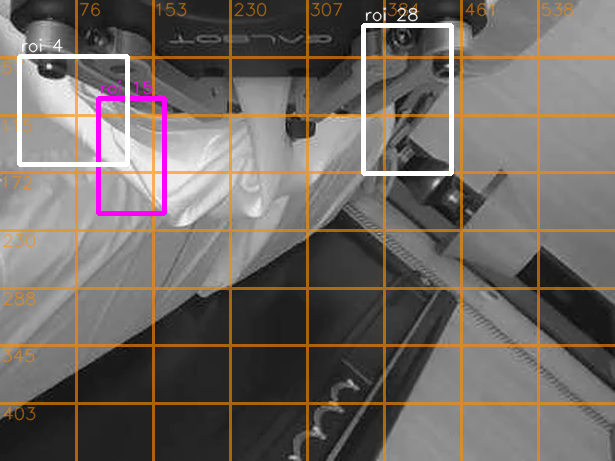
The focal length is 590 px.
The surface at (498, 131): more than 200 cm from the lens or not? yes
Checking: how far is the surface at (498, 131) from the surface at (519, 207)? 131 cm
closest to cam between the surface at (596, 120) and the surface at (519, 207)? the surface at (519, 207)
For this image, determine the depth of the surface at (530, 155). 357 cm
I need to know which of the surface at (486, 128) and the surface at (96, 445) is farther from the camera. the surface at (486, 128)
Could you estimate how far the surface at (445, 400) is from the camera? 172 cm
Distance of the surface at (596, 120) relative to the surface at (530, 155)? 40 cm
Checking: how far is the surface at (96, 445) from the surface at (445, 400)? 109 cm
